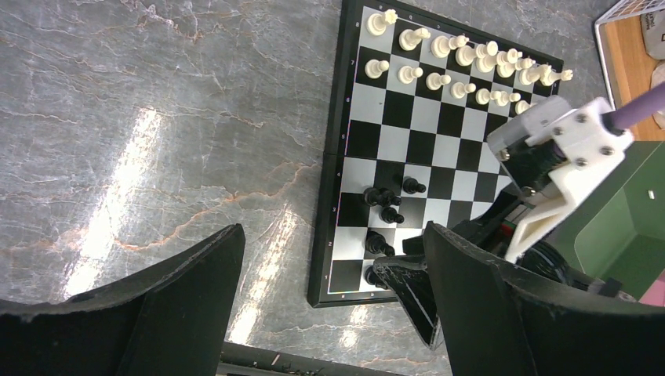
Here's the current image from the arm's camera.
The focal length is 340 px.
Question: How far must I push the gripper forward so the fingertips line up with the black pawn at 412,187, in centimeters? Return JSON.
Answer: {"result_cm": 12.8}

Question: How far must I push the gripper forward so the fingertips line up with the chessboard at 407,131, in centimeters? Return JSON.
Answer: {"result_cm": 16.7}

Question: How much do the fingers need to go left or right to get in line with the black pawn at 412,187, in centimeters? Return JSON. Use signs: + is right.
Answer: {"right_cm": 7.4}

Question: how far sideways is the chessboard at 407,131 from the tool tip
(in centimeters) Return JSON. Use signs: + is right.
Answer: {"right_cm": 6.9}

